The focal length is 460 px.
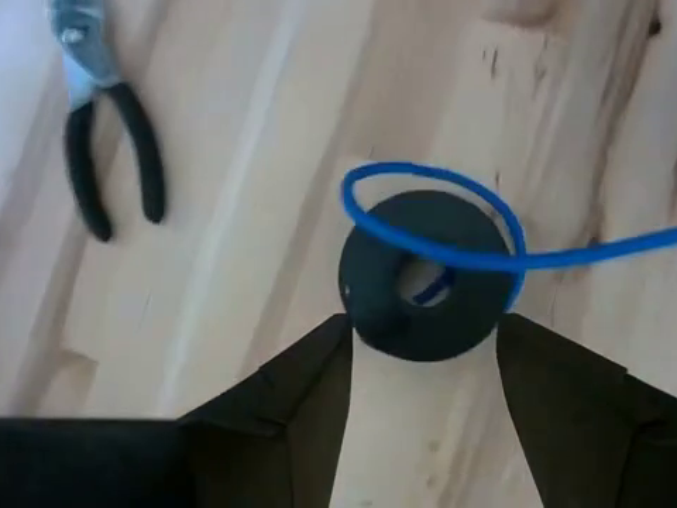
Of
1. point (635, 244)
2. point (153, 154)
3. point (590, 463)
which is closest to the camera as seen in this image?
point (590, 463)

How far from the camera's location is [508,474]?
196 mm

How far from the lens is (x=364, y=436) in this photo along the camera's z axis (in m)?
0.211

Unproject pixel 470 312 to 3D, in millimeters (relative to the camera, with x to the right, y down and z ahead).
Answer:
(55, 24, 185)

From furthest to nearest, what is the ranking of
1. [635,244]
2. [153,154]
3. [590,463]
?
[153,154]
[635,244]
[590,463]

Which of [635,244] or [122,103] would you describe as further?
[122,103]

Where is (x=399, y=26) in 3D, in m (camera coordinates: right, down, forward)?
(0.031, -0.116, 0.230)

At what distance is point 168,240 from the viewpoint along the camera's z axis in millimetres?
244

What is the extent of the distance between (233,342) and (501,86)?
18.1cm

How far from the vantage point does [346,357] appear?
0.094 metres

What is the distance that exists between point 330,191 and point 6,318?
0.625ft

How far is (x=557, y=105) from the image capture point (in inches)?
8.24

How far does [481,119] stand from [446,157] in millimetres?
25

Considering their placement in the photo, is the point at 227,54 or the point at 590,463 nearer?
the point at 590,463

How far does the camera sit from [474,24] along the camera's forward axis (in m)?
0.222

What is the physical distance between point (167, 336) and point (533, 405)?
0.199 m

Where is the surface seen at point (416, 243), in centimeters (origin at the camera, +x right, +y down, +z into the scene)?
(3.3, -0.4, 19.0)

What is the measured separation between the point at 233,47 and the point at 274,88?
0.112 feet

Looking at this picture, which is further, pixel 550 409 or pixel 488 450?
pixel 488 450

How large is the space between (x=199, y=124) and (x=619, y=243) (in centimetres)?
21.7

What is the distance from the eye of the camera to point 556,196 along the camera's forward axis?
205mm

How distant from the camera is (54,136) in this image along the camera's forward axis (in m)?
0.266

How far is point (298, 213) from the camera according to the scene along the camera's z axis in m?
0.231
